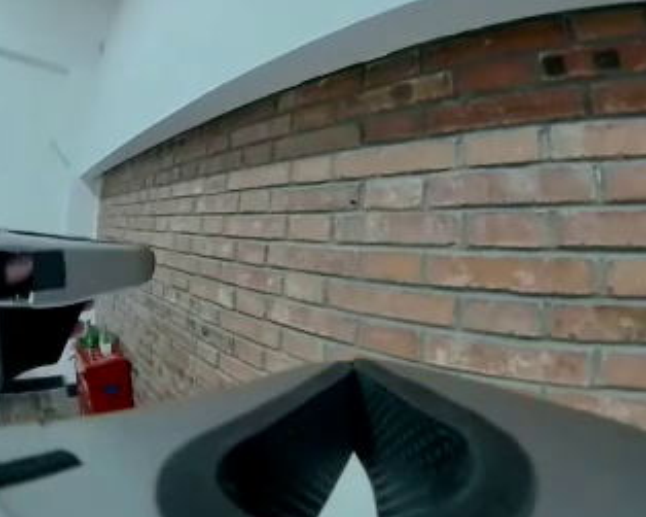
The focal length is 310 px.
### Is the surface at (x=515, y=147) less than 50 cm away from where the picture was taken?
Yep

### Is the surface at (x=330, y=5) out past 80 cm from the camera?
Nope

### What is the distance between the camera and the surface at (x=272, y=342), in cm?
66.6 cm

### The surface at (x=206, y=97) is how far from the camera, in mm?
627 mm

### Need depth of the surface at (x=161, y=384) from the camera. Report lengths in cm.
107.0 cm

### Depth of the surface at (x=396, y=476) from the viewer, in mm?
89 mm

